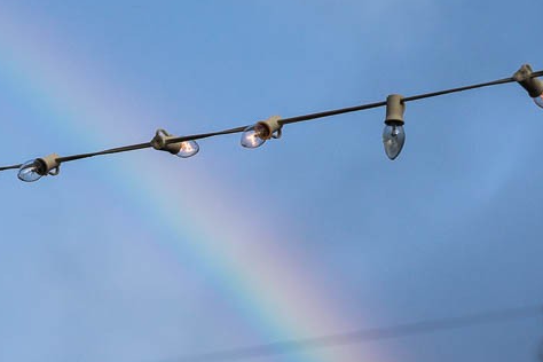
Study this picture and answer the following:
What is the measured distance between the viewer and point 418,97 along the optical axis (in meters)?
4.64

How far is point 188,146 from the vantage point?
4.75 metres

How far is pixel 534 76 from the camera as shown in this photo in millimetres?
4441

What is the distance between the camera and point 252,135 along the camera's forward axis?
4521 mm

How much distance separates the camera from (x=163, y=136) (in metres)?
4.69
